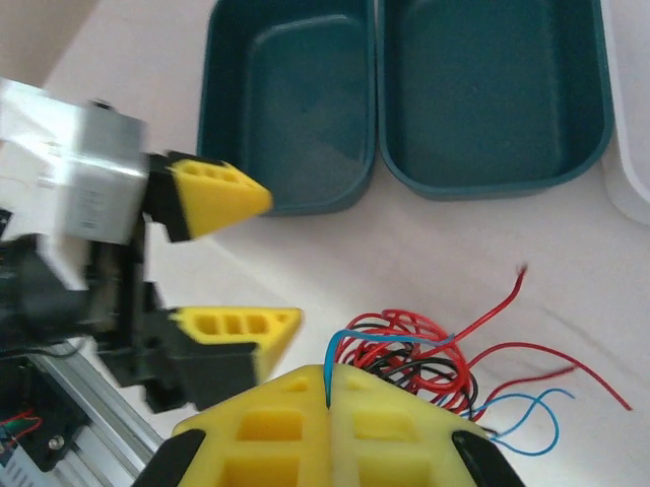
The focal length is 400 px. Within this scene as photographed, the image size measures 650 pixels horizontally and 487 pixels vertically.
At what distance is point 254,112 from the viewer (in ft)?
1.41

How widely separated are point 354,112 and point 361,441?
0.37m

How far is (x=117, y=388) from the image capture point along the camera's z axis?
1.368ft

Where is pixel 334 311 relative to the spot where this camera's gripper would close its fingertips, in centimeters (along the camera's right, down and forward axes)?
(0.9, 3.0, 27.6)

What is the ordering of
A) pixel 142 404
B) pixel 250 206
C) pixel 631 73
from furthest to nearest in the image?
pixel 142 404 → pixel 631 73 → pixel 250 206

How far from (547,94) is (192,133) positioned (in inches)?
14.22

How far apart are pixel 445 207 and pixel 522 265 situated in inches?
3.19

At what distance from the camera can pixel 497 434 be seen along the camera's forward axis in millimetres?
316

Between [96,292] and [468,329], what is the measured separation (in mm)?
277

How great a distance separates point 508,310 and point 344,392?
29.6 cm

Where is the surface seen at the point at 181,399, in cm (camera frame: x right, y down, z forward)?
(-7.0, 7.7, 19.6)

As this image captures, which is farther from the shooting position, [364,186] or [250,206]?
[364,186]

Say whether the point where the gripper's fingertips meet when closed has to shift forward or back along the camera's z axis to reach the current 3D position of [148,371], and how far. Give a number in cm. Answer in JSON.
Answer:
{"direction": "forward", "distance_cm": 7.6}

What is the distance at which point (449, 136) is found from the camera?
0.37 m

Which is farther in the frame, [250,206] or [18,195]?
[18,195]

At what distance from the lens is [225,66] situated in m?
0.41

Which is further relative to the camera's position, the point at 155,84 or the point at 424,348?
the point at 155,84

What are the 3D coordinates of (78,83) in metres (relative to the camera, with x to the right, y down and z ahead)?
(-0.318, -0.208, 0.515)

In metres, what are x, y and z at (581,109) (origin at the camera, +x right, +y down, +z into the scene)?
(0.202, -0.105, 0.309)

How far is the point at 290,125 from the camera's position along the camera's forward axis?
1.360 ft

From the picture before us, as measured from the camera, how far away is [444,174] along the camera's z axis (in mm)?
363

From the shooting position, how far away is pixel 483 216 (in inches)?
13.75

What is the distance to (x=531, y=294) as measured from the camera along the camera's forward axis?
12.90 inches

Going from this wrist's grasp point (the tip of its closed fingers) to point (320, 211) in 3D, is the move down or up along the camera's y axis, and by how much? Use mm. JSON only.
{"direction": "up", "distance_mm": 62}

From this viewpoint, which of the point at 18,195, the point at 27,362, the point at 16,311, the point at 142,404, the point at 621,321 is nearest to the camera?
the point at 16,311

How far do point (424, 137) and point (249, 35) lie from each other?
0.23 meters

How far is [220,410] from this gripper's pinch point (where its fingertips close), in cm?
3.1
